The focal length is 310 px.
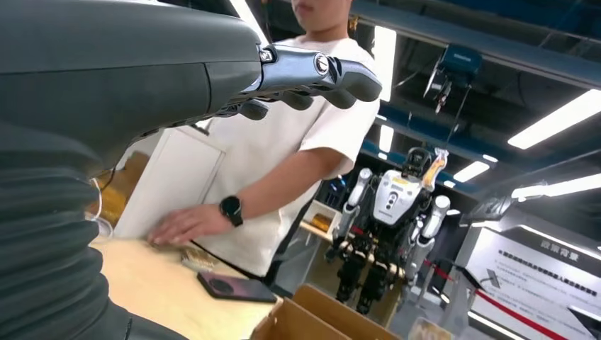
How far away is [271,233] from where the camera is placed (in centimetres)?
77.3
